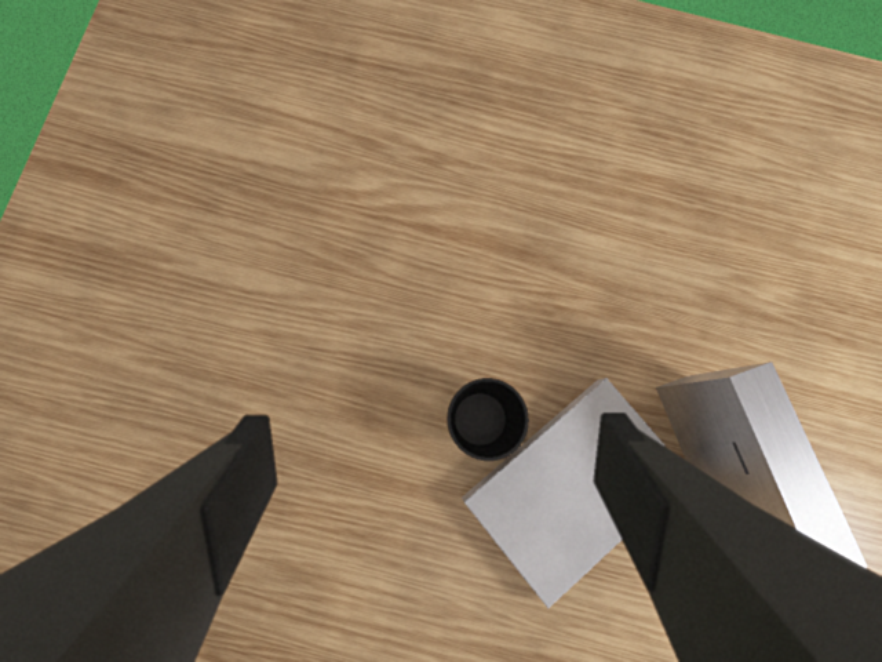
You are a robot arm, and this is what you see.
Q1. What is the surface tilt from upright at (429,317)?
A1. 90 degrees

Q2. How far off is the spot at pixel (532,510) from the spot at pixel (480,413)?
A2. 3.2 inches

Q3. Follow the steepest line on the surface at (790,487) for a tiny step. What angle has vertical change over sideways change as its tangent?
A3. 0 degrees

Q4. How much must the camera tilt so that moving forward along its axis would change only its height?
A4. 10 degrees

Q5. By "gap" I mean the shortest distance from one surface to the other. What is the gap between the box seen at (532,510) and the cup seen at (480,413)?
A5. 0.5 inches

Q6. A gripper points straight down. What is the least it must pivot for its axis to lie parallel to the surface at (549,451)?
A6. 90 degrees

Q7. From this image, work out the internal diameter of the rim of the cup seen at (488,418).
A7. 2.0 inches

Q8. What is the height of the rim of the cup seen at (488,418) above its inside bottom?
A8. 1.9 inches

